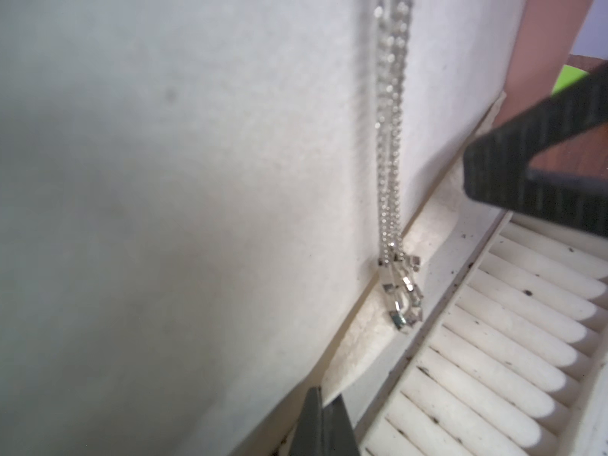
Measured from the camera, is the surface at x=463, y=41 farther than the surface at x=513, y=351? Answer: nope
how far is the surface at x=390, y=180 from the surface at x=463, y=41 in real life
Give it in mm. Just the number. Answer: 51
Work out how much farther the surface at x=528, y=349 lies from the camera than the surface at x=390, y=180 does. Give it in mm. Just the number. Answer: 90
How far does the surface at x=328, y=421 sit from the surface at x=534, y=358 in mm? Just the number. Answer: 174
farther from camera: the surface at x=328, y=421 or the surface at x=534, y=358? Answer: surface at x=534, y=358
